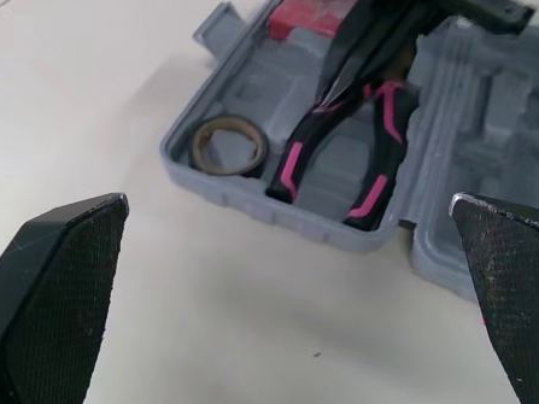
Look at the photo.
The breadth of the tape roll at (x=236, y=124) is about 4.0 centimeters.
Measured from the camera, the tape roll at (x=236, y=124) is 25.8 centimeters away.
